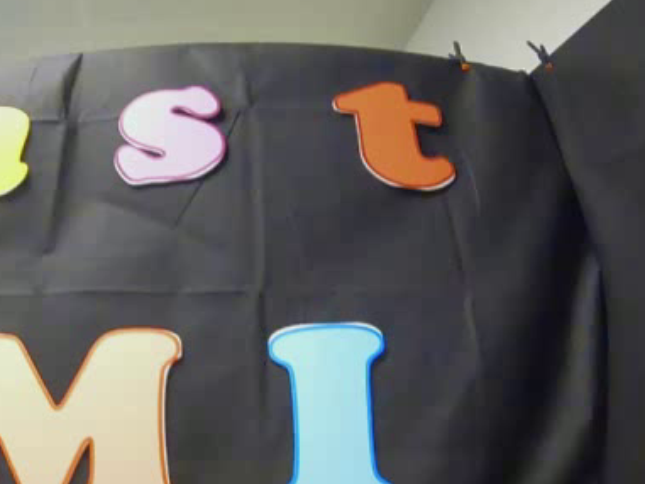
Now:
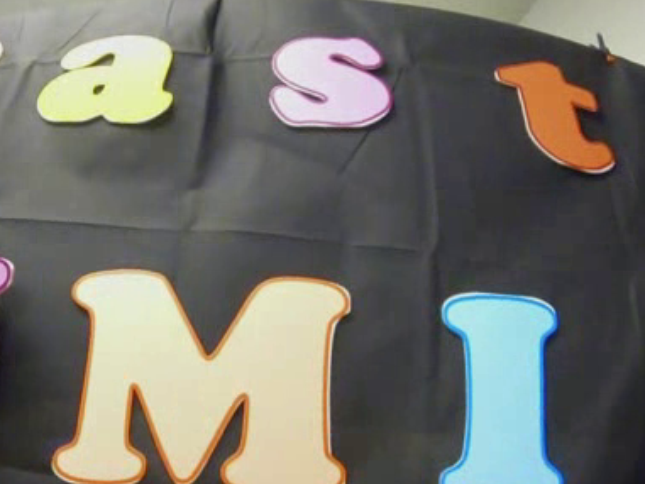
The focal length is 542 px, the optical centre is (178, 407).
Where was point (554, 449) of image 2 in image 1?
[387, 464]
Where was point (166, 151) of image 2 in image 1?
[23, 219]
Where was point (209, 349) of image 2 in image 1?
[57, 400]
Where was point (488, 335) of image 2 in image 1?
[312, 365]
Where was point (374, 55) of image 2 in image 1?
[213, 102]
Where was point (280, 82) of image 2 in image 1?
[124, 141]
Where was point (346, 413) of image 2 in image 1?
[181, 447]
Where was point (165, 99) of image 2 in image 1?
[21, 170]
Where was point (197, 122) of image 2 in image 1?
[50, 188]
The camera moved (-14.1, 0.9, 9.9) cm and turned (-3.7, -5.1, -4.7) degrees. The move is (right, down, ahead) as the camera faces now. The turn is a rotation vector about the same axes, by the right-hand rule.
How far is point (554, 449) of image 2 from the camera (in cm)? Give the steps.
Match in image 1: (387, 464)
Lens distortion: too large to triangulate
Estimated depth ≈ 59.2 cm
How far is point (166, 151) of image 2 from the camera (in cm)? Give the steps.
Match in image 1: (23, 219)
Lens distortion: too large to triangulate
Estimated depth ≈ 74.1 cm
